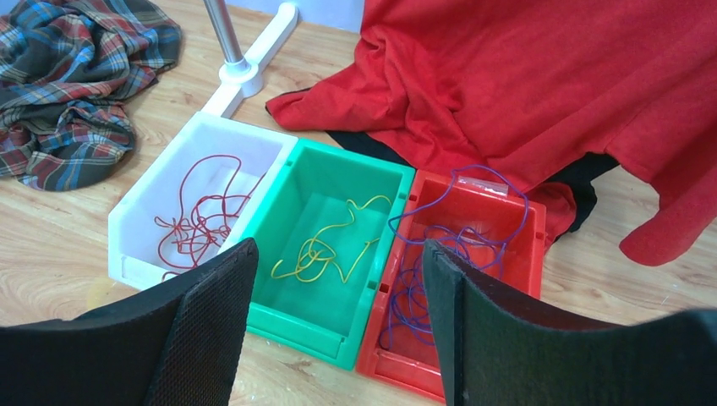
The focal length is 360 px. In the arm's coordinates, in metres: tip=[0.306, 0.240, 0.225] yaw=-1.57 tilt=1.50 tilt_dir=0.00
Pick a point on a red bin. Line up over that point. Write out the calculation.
Red bin: at (534, 255)
Spot straight below the gripper: (348, 351)
Gap right in the picture ≈ 0.152 m
Gap up in the picture ≈ 0.066 m
Picture right, in the arm's axes = (cos(yaw), sin(yaw)) = (cos(-1.57), sin(-1.57)) = (0.001, -1.000)
Picture up, in the arm's axes = (-sin(yaw), cos(yaw)) = (1.000, 0.001)
Move = gap right × picture right + gap up × picture up = 0.152 × (0.001, -1.000) + 0.066 × (1.000, 0.001) = (0.066, -0.152) m
Goal = tip + move = (0.306, 0.240) + (0.066, -0.152) = (0.372, 0.088) m
Distance to move = √(0.066² + (-0.152)²) = 0.166 m
Already lined up (within 0.02 m)? 0.166 ≥ 0.02, so no
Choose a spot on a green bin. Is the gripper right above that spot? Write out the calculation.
Green bin: at (355, 169)
Spot straight below the gripper: (348, 351)
Gap right in the picture ≈ 0.005 m
Gap up in the picture ≈ 0.164 m
Picture right, in the arm's axes = (cos(yaw), sin(yaw)) = (cos(-1.57), sin(-1.57)) = (0.001, -1.000)
Picture up, in the arm's axes = (-sin(yaw), cos(yaw)) = (1.000, 0.001)
Move = gap right × picture right + gap up × picture up = 0.005 × (0.001, -1.000) + 0.164 × (1.000, 0.001) = (0.164, -0.005) m
Goal = tip + move = (0.306, 0.240) + (0.164, -0.005) = (0.470, 0.235) m
Distance to move = √(0.164² + (-0.005)²) = 0.164 m
Lined up (within 0.02 m)? 0.164 ≥ 0.02, so no
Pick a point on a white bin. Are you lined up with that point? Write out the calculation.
White bin: at (249, 145)
Spot straight below the gripper: (348, 351)
Gap right in the picture ≈ -0.105 m
Gap up in the picture ≈ 0.198 m
Picture right, in the arm's axes = (cos(yaw), sin(yaw)) = (cos(-1.57), sin(-1.57)) = (0.001, -1.000)
Picture up, in the arm's axes = (-sin(yaw), cos(yaw)) = (1.000, 0.001)
Move = gap right × picture right + gap up × picture up = -0.105 × (0.001, -1.000) + 0.198 × (1.000, 0.001) = (0.198, 0.105) m
Goal = tip + move = (0.306, 0.240) + (0.198, 0.105) = (0.504, 0.345) m
Distance to move = √(0.198² + 0.105²) = 0.224 m
Lined up (within 0.02 m)? 0.224 ≥ 0.02, so no
